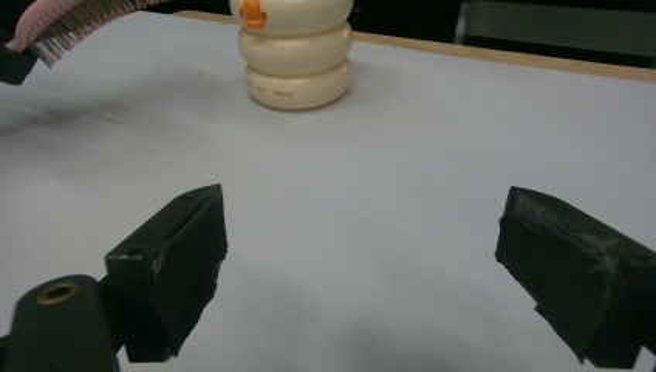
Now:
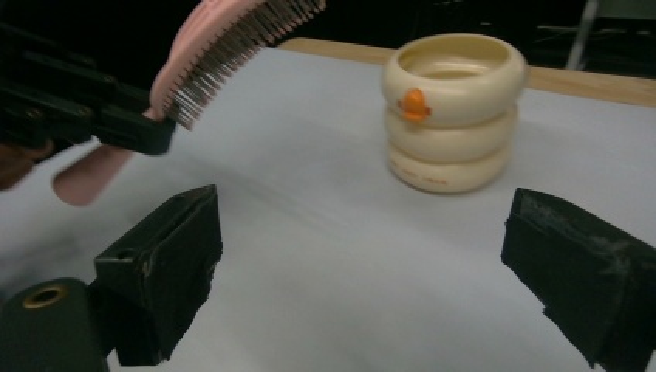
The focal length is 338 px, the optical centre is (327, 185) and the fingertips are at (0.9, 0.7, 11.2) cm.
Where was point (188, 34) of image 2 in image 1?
out of view
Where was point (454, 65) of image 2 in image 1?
out of view
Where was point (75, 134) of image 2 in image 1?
out of view
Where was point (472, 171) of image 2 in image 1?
[317, 85]
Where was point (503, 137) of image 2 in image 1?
[340, 53]
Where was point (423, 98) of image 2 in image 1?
[258, 2]
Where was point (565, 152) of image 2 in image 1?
[401, 84]
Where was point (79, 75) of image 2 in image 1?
out of view
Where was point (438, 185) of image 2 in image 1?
[287, 98]
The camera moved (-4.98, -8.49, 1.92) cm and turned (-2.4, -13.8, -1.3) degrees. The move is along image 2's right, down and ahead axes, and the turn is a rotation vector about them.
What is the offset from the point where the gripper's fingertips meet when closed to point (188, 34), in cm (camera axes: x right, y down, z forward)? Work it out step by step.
Match in image 1: out of view, so can't triangulate
Depth by eye ~ 17.2 cm
Right of the camera = (x - centre x) * depth / focal length = (188 - 327) * 17.2 / 338 = -7.1 cm
Down from the camera = (y - centre y) * depth / focal length = (34 - 185) * 17.2 / 338 = -7.7 cm
From the fingertips = (right, down, depth) - fingertips = (-7.1, -7.7, 17.2) - (0.9, 0.7, 11.2) = (-8.0, -8.4, 6.0) cm
Between the fingers? no
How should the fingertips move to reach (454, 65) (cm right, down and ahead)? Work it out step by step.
Match in image 1: out of view, so can't triangulate
Depth by eye ~ 27.9 cm
Right of the camera = (x - centre x) * depth / focal length = (454 - 327) * 27.9 / 338 = 10.5 cm
Down from the camera = (y - centre y) * depth / focal length = (65 - 185) * 27.9 / 338 = -9.9 cm
From the fingertips = (right, down, depth) - fingertips = (10.5, -9.9, 27.9) - (0.9, 0.7, 11.2) = (9.6, -10.6, 16.7) cm
Between the fingers? no
